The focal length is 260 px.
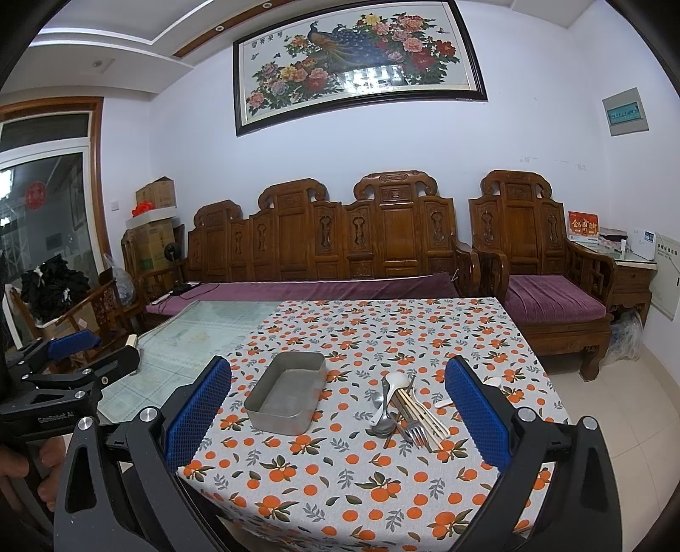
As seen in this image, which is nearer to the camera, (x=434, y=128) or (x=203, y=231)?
(x=434, y=128)

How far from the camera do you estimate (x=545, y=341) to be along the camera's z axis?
0.863 meters

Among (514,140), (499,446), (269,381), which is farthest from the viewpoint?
(514,140)

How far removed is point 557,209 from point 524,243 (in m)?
0.372

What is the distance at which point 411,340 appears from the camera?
690 millimetres

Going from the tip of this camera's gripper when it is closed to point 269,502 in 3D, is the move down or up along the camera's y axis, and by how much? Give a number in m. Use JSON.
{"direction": "down", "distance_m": 0.287}

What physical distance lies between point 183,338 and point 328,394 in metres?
0.644

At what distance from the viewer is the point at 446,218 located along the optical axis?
1.453 meters

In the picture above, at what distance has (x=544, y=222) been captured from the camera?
1241 millimetres

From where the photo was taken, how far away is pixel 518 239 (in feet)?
4.337

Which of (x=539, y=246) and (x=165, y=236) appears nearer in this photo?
(x=539, y=246)

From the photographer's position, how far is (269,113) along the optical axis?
1571mm

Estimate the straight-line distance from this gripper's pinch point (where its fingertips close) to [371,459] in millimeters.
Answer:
339

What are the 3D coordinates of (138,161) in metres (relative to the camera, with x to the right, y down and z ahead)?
(-2.027, -1.264, 1.845)

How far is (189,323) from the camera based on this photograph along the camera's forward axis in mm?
967

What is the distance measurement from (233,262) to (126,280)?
3.148 ft

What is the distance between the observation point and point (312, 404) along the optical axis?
18.37 inches

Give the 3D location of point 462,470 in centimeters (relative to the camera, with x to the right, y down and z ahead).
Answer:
(19.1, 28.4, 29.8)

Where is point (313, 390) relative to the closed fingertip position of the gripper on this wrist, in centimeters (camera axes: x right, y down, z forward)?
(-5.0, 16.6, 35.1)

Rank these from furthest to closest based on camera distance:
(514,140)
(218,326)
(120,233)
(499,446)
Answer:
(120,233) > (514,140) > (218,326) > (499,446)

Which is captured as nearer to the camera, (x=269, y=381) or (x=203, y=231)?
(x=269, y=381)

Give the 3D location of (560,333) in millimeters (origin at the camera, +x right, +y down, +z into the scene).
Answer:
(982, 209, 832)

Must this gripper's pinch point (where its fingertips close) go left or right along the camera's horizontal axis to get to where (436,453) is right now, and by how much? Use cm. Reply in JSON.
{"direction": "right", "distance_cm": 15.9}

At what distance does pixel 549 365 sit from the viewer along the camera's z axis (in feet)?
2.997

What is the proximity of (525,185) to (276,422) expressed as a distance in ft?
5.813

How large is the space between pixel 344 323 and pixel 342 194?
3.559 feet

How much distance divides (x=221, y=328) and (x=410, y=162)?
1.406 meters
